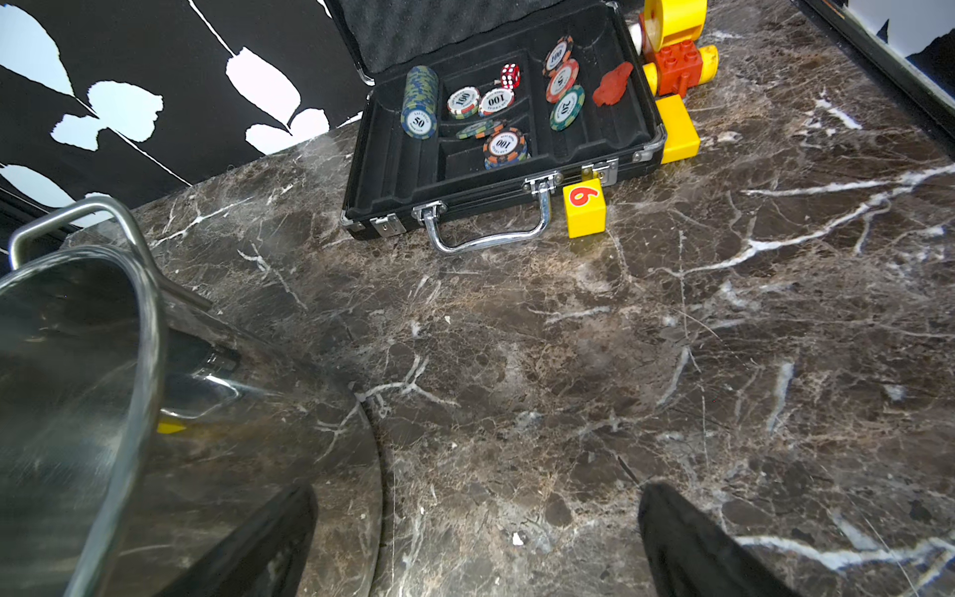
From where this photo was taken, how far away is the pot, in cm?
21.7 centimeters
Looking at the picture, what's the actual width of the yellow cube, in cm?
2.8 centimeters
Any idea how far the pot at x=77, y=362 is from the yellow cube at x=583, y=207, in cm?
35.5 centimeters
